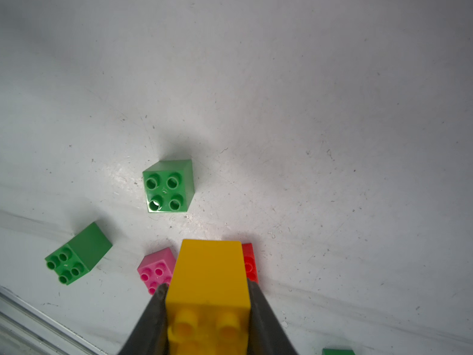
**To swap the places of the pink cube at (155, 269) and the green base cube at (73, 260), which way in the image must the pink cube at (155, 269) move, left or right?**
Left.

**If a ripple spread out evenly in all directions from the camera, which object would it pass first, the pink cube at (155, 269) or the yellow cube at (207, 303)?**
The yellow cube.

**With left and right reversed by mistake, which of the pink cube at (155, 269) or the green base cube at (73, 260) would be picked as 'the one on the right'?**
The green base cube.

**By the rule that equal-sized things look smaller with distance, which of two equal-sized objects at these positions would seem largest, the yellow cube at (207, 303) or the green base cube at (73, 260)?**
The yellow cube.

